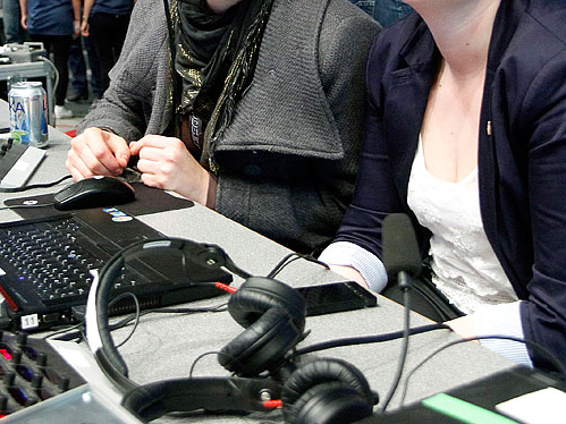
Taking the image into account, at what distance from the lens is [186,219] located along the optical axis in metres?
1.54

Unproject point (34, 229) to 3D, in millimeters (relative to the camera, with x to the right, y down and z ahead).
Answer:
(-367, 26, 1364)

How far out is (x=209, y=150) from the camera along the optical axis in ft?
5.62

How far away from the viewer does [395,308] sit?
120 centimetres

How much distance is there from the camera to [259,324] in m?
0.92

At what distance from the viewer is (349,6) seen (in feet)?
5.65

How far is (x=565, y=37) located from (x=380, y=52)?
362 mm

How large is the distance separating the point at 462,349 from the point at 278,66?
0.73 meters

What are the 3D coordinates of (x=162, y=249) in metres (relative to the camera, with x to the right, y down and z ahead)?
(-0.17, 0.05, 1.30)

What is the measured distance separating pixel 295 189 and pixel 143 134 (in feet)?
1.47

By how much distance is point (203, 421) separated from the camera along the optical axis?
0.92m

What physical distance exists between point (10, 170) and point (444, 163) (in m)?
0.82

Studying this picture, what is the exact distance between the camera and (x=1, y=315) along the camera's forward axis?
3.59 feet

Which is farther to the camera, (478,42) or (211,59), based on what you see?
(211,59)

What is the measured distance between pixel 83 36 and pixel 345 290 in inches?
245

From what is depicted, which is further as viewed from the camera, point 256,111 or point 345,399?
point 256,111

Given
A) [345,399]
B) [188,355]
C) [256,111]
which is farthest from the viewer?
[256,111]

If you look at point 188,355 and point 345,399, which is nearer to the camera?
point 345,399

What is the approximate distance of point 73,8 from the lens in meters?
6.78

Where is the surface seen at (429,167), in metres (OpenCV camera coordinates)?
(0.23, -0.07, 1.50)

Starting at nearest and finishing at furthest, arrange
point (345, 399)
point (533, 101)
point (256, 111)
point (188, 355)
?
point (345, 399)
point (188, 355)
point (533, 101)
point (256, 111)

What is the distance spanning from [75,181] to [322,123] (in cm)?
44

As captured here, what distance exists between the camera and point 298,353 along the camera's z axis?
102cm
